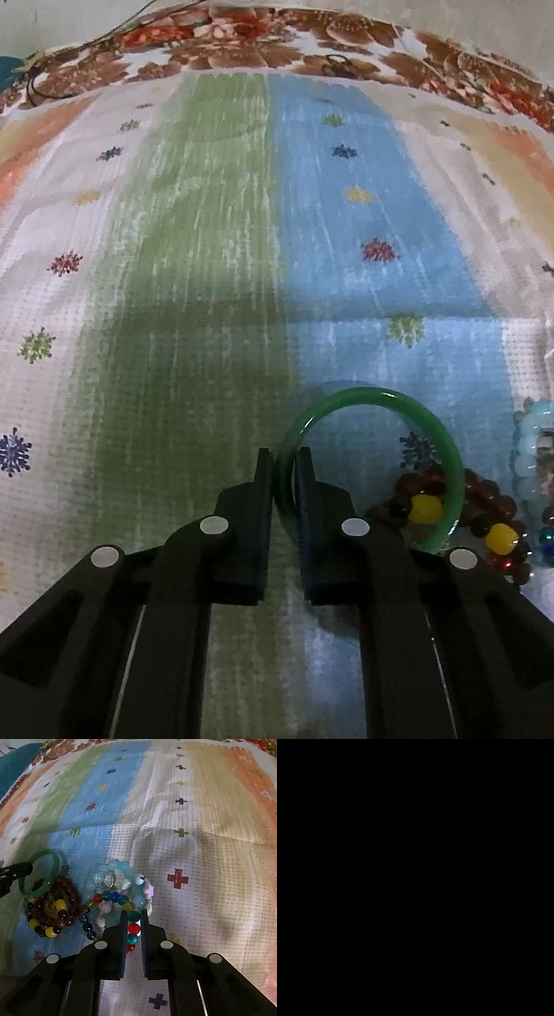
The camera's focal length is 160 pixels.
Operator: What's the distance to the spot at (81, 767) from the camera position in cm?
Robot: about 30.8cm
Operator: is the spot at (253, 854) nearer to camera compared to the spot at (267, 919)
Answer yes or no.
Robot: no
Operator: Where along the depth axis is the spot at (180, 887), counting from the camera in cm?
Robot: about 14.4cm
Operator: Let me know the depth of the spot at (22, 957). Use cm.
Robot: about 14.2cm
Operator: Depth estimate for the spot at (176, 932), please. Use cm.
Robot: about 12.9cm
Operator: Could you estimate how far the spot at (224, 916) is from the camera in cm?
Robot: about 12.6cm
